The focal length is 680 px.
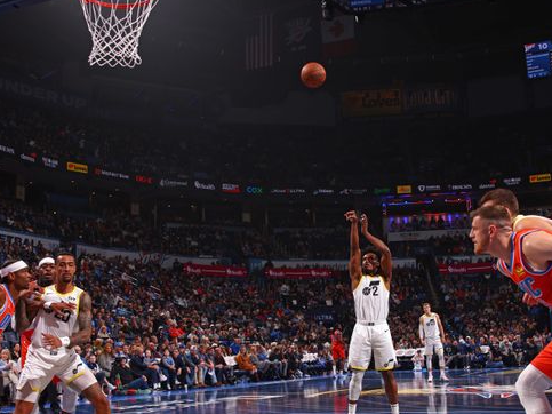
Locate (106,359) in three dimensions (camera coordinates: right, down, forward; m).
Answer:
(-4.07, 3.68, 16.30)

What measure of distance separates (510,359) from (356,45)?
21.2 meters

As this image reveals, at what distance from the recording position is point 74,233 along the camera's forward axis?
33.3 metres

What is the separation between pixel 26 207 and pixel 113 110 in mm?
8751

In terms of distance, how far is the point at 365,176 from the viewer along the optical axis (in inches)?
1732

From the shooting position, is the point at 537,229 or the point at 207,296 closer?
the point at 537,229

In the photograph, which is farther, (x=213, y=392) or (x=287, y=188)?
(x=287, y=188)

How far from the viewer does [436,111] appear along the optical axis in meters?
44.2

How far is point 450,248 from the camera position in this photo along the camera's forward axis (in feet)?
137

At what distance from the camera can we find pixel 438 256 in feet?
137

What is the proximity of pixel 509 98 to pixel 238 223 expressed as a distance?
63.2ft

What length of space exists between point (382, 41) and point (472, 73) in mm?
6790

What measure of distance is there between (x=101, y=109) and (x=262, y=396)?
2904cm

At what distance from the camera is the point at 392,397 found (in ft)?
25.7

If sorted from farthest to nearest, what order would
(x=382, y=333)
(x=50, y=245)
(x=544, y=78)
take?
(x=544, y=78)
(x=50, y=245)
(x=382, y=333)

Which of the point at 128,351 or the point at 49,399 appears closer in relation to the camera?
the point at 49,399

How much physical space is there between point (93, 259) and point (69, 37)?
12912 mm

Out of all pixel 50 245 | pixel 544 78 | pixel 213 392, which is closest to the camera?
pixel 213 392

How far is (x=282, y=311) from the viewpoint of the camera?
35657 millimetres

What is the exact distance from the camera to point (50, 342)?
6623 millimetres

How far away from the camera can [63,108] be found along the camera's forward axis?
38346 millimetres

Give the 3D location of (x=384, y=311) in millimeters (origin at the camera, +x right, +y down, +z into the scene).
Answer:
(1358, 1308, 8423)

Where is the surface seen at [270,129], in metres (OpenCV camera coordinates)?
(-0.37, -5.16, 45.93)
